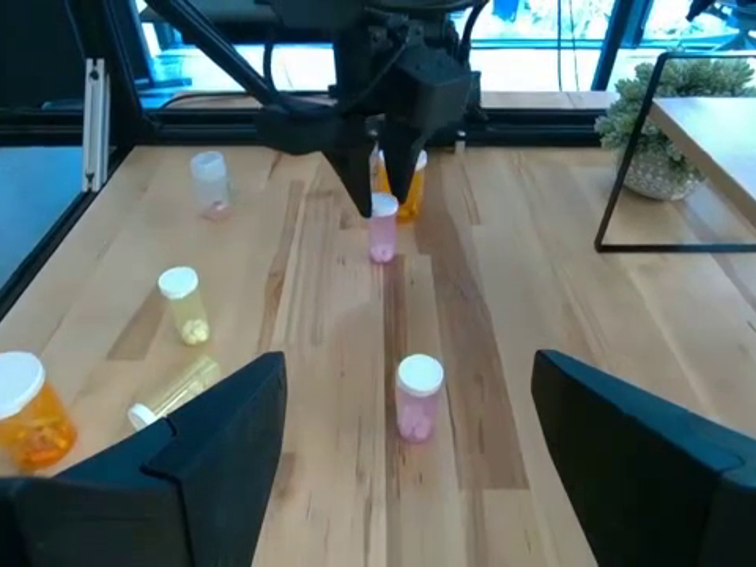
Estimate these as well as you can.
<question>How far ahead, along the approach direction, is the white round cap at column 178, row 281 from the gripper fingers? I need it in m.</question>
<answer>0.244 m</answer>
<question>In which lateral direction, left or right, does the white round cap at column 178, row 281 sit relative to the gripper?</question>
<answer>Left</answer>
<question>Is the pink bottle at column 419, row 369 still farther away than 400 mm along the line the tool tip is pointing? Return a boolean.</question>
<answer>False</answer>
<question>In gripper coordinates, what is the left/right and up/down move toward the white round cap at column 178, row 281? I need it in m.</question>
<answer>Left by 0.147 m, down by 0.069 m</answer>
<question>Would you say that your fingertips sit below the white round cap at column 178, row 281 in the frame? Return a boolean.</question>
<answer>True</answer>
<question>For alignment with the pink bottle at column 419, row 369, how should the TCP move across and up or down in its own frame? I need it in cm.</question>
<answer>Right by 1.9 cm, down by 9.7 cm</answer>
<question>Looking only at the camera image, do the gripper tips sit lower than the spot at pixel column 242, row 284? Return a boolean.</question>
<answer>True</answer>
